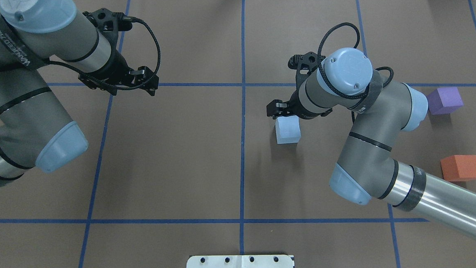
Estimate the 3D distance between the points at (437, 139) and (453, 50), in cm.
32.6
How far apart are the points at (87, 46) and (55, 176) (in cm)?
51.7
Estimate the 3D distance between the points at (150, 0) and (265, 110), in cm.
57.1
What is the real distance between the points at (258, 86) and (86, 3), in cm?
67.8
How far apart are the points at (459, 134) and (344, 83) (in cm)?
63.3
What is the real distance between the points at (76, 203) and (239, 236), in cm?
44.2
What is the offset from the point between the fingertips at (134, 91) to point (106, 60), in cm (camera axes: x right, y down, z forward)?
2.5, -3.6, -17.8
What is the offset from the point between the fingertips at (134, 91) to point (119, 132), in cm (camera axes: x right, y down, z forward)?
-10.7, 10.3, 16.2
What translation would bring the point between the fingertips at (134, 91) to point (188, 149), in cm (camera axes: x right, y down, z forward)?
9.5, 15.0, 14.9
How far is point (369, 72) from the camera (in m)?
0.453
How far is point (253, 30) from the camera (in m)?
0.974
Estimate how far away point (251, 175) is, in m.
0.797
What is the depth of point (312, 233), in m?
0.754
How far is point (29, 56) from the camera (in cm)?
39.8
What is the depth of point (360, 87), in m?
0.449
